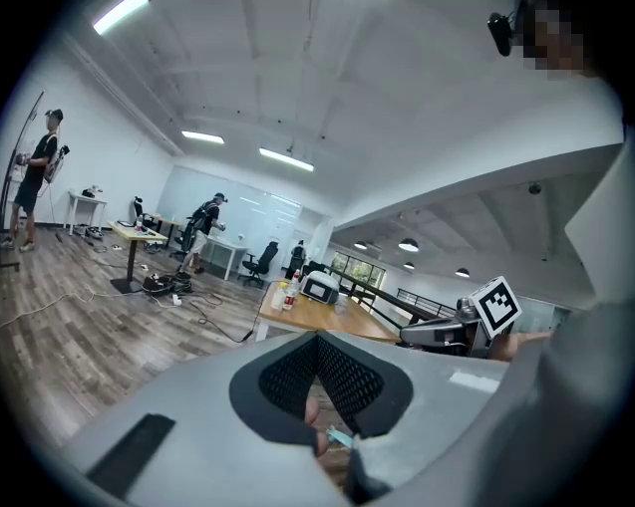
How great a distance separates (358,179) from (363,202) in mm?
1191

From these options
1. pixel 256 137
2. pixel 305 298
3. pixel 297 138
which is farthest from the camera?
pixel 256 137

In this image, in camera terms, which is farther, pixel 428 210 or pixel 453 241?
pixel 453 241

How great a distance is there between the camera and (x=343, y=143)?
9.872 feet

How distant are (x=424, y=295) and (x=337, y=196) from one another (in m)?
6.380

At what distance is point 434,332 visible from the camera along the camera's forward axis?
183 mm

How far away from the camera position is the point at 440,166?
1218 millimetres

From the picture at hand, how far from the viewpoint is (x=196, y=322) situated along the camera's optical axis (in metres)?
1.350

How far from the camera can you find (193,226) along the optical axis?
2.174 m

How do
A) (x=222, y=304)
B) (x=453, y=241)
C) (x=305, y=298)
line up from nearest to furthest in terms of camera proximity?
(x=305, y=298) → (x=222, y=304) → (x=453, y=241)

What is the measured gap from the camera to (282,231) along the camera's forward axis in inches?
161.62

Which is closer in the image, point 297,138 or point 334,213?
point 297,138

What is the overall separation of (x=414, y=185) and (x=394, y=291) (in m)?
7.286

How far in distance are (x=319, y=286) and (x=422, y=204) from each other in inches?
62.06

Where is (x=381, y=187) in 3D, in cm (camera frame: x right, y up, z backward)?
(110.0, 114.0, -237.9)

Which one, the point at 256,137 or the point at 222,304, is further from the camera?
the point at 256,137

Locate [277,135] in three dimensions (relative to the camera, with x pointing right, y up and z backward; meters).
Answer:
(-0.928, 2.746, -2.948)

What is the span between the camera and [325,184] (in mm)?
4238

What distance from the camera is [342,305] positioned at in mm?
1442

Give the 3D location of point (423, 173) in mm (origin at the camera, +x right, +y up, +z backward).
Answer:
(1253, 952, -1460)

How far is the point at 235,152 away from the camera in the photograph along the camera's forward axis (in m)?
3.689

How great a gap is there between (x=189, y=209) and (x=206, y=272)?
2.110 meters

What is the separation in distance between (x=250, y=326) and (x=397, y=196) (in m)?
2.616
